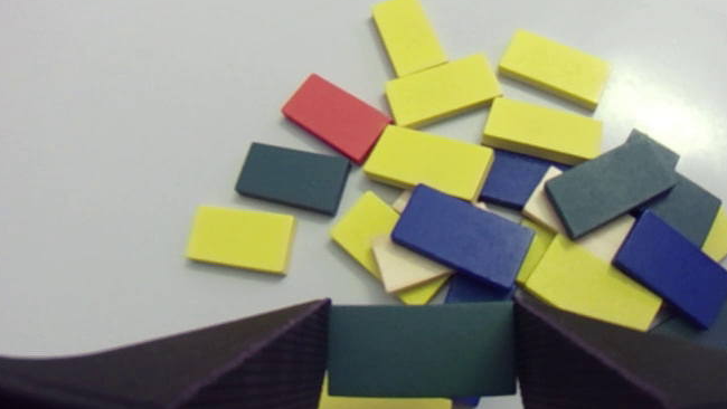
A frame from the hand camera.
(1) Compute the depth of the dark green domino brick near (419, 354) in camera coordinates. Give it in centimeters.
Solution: Approximately 13 cm.
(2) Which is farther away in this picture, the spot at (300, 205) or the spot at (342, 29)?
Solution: I think the spot at (342, 29).
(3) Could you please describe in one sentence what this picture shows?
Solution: A gripper holds a dark green block above a pale, shiny surface scattered with flat rectangular blocks in yellow, blue, dark green, red and beige.
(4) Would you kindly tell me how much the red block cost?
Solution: Sorry, I can't tell its price from a photo.
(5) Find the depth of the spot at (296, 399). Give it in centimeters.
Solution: Approximately 11 cm.
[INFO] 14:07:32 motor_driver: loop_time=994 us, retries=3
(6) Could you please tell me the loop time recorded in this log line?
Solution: 994 us
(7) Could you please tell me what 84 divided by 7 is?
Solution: It is 12.
